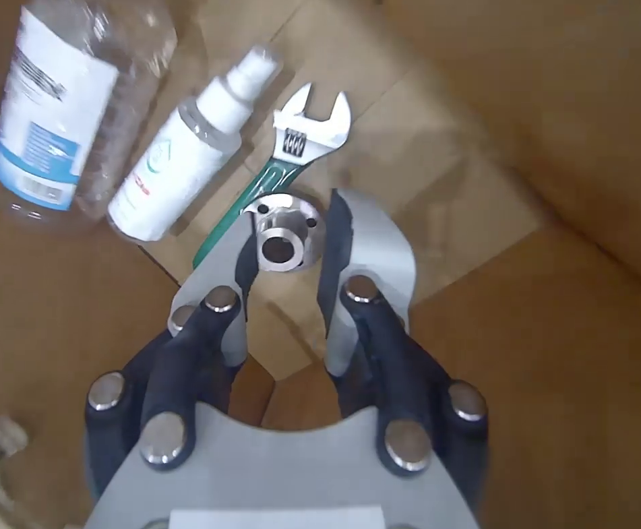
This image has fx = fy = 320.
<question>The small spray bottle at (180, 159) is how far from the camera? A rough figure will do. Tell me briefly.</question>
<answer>The small spray bottle at (180, 159) sits 6 inches from the camera.</answer>
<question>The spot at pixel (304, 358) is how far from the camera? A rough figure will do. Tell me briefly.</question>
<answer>The spot at pixel (304, 358) sits 10 inches from the camera.</answer>
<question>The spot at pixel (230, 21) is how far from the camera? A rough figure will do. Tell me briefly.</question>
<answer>The spot at pixel (230, 21) sits 6 inches from the camera.</answer>
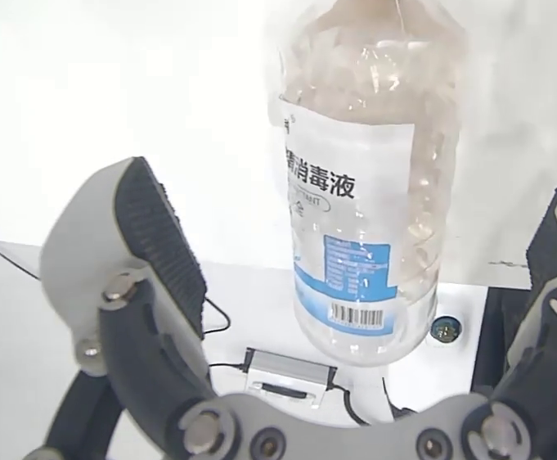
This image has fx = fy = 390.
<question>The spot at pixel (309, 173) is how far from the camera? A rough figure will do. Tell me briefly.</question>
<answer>The spot at pixel (309, 173) sits 5 inches from the camera.</answer>
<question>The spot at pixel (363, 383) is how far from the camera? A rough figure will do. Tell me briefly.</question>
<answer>The spot at pixel (363, 383) sits 48 inches from the camera.</answer>
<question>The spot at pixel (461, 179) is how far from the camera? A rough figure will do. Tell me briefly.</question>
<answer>The spot at pixel (461, 179) sits 7 inches from the camera.</answer>
